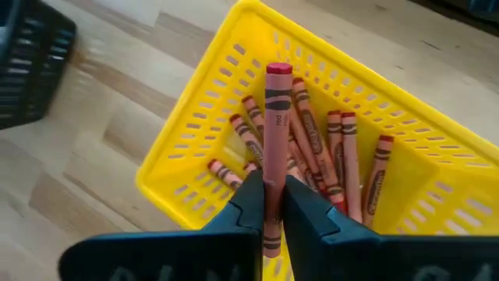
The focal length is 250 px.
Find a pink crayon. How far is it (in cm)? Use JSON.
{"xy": [279, 76], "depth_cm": 7.7}
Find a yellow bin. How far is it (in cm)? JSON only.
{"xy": [439, 199], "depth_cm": 13.9}
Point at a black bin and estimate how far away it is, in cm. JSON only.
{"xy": [37, 30], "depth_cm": 16.6}
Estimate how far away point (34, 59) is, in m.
0.174
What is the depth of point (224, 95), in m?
0.150
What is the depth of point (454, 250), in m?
0.037
